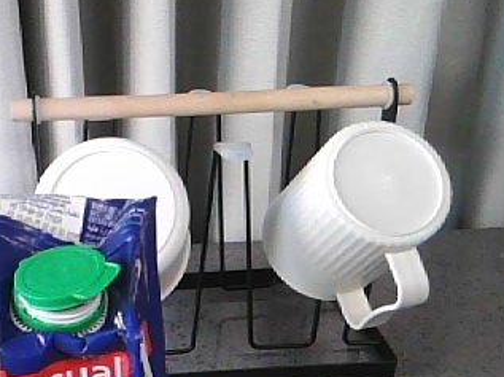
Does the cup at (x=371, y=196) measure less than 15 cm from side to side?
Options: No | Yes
Yes
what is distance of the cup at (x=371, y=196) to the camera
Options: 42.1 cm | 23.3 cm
42.1 cm
